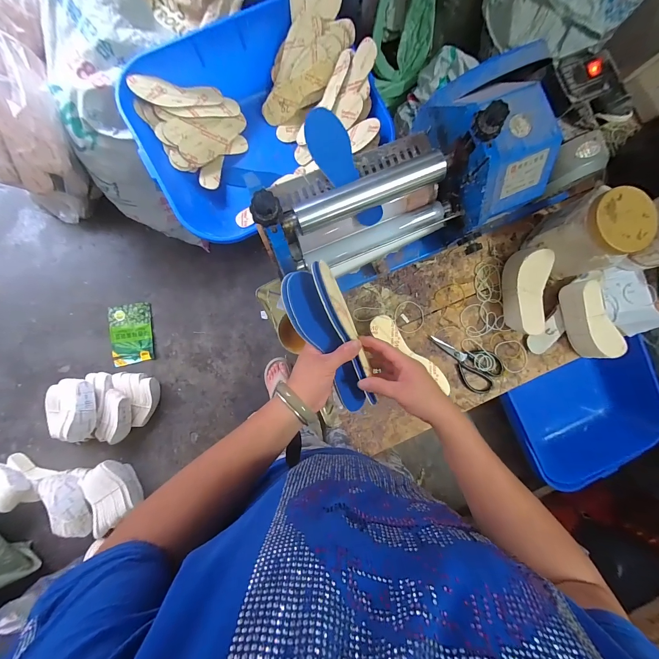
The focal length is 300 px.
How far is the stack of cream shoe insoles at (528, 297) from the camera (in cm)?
64.8
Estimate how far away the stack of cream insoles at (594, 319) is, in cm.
64.8
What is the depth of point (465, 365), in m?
0.667
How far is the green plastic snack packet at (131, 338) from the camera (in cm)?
129.4
